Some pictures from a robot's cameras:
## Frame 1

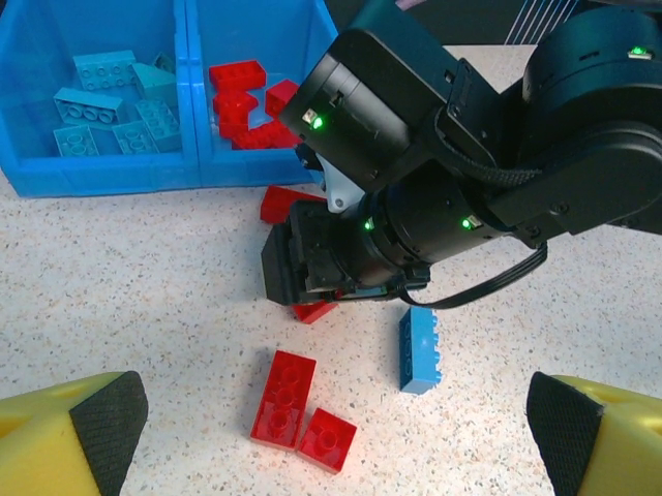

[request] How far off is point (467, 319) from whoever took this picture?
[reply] 0.375 m.
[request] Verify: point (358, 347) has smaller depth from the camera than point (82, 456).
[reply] No.
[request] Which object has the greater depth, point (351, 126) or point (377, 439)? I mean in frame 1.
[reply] Point (377, 439).
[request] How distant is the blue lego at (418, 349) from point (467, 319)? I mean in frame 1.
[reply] 0.084 m.
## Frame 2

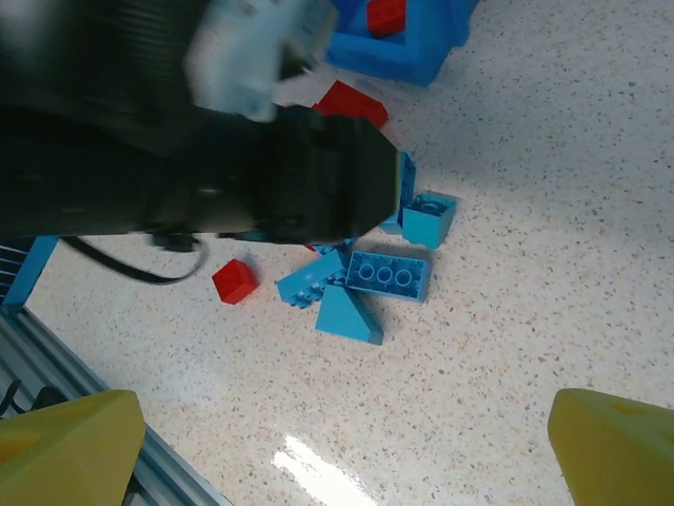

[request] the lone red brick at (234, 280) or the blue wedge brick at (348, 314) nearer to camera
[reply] The blue wedge brick.
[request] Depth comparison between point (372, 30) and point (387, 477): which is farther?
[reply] Point (372, 30).
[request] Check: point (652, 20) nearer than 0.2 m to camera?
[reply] No.
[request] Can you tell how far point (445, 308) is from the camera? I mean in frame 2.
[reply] 0.326 m.
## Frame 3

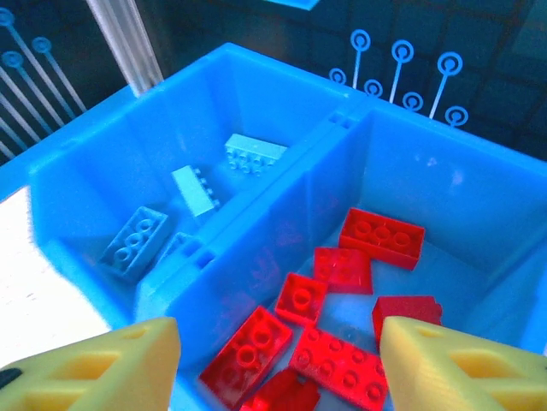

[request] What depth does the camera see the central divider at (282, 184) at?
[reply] 0.203 m.
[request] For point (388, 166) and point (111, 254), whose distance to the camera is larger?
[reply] Point (111, 254).
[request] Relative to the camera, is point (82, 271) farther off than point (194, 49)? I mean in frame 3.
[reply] No.
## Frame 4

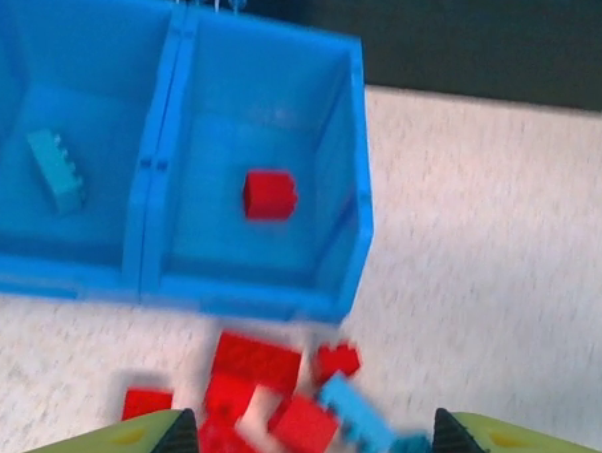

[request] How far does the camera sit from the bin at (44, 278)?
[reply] 0.348 m.
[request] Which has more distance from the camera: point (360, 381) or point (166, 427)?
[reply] Point (360, 381).
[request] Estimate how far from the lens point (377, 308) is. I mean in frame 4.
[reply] 0.454 m.
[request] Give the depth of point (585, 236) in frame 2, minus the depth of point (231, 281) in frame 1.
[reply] -0.062 m.
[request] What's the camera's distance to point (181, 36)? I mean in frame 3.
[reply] 0.427 m.
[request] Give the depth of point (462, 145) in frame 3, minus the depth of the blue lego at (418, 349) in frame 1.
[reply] -0.107 m.
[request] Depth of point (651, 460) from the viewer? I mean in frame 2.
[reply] 0.065 m.
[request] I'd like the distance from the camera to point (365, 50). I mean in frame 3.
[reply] 0.280 m.
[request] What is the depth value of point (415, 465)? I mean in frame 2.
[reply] 0.304 m.
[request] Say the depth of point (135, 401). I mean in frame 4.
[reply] 0.345 m.
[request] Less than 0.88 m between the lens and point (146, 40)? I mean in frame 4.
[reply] Yes.
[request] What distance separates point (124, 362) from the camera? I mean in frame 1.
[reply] 0.303 m.
